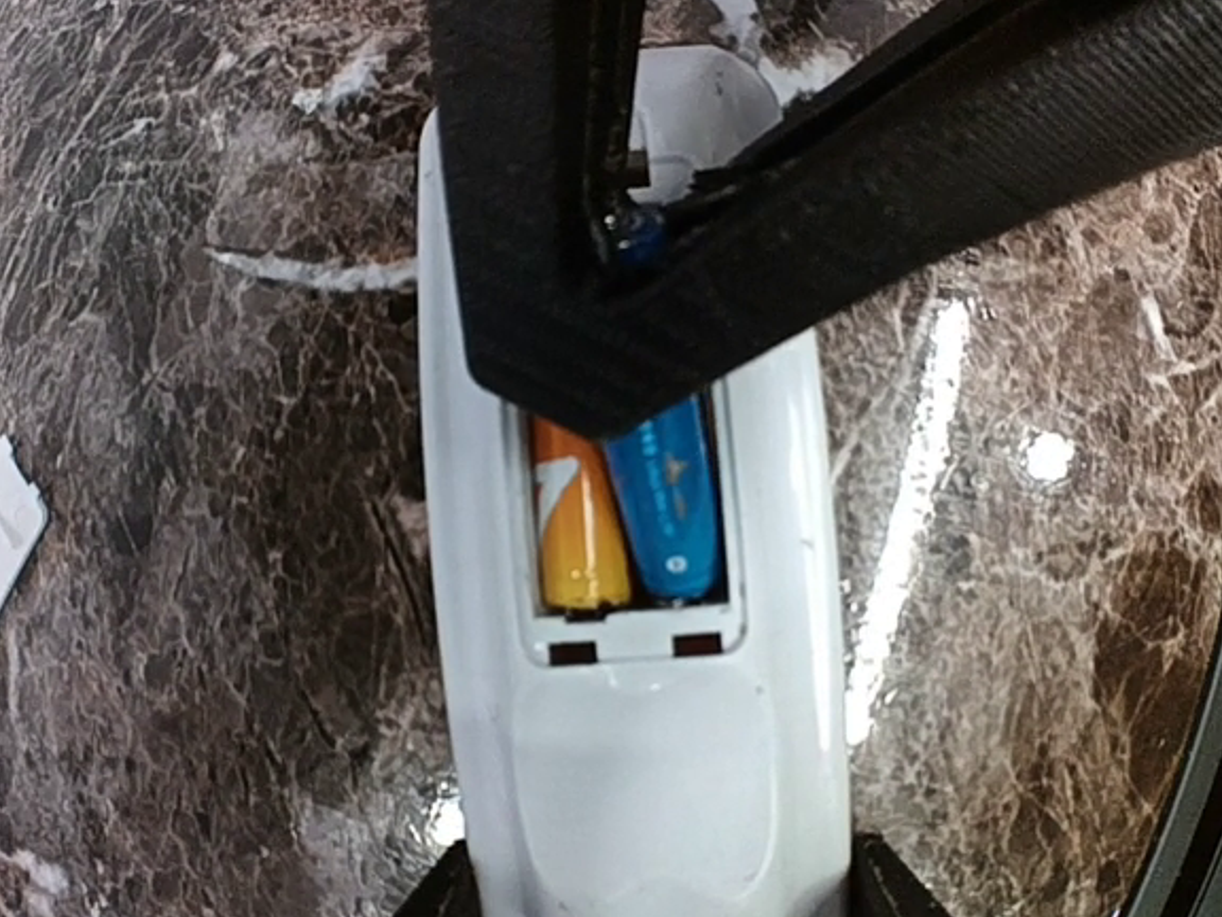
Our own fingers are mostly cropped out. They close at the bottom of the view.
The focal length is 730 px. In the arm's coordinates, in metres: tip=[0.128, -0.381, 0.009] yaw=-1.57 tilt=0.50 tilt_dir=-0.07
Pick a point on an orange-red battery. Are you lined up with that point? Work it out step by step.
Orange-red battery: pixel (582, 555)
Going straight down, the gripper lands at: (669, 875)
Gap right in the picture ~ -0.009 m
Gap up in the picture ~ 0.046 m
Picture right, in the arm's axes = (cos(yaw), sin(yaw)) = (cos(-1.57), sin(-1.57)) = (0.001, -1.000)
Picture up, in the arm's axes = (-sin(yaw), cos(yaw)) = (1.000, 0.001)
Move = gap right * picture right + gap up * picture up = -0.009 * (0.001, -1.000) + 0.046 * (1.000, 0.001) = (0.046, 0.009) m
Target = tip + move = (0.128, -0.381) + (0.046, 0.009) = (0.174, -0.372) m
Distance to move = sqrt(0.046**2 + 0.009**2) = 0.047 m
Lined up (within 0.02 m)? 0.047 >= 0.02, so no
